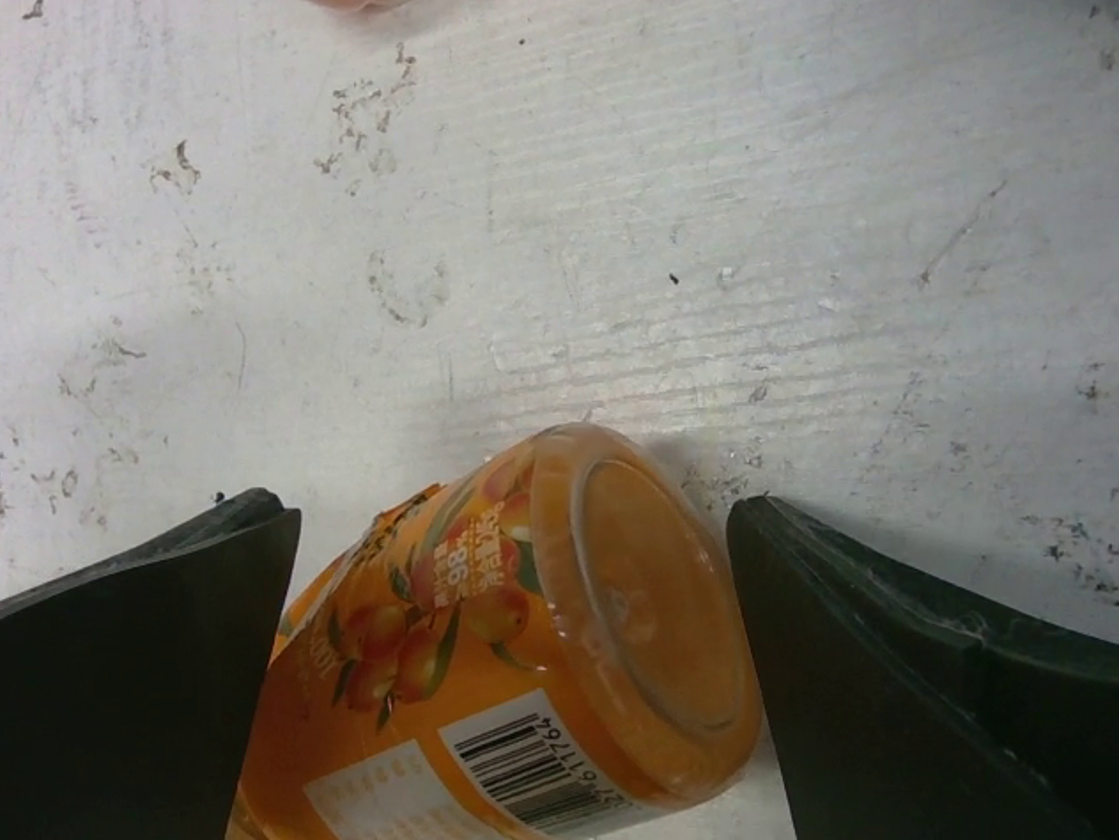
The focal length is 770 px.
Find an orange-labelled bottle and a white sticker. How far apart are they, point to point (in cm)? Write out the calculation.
Orange-labelled bottle: at (509, 690), depth ≈ 10.4 cm
White sticker: at (519, 755), depth ≈ 10.5 cm
Offset in the image plane ≈ 1.0 cm
Depth offset = 10.5 - 10.4 = 0.1 cm
Distance = sqrt(offset in the image plane^2 + depth offset^2) = sqrt(1.0^2 + 0.1^2) = 1.0 cm
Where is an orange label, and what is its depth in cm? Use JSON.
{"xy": [431, 734], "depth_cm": 10.9}
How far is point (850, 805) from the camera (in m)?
0.097
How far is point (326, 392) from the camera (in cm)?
20.0
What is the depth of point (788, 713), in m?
0.119
